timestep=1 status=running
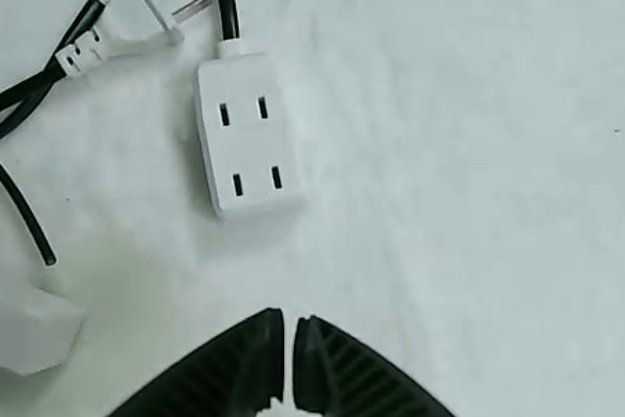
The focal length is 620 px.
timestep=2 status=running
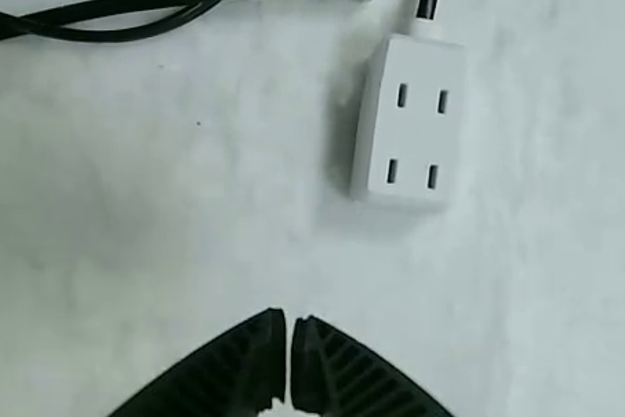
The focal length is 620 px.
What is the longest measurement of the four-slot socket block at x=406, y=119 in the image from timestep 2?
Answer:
Around 4.7 cm.
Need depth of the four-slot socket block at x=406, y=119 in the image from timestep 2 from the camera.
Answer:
Around 17.8 cm.
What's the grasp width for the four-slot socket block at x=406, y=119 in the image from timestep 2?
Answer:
Around 3.0 cm.
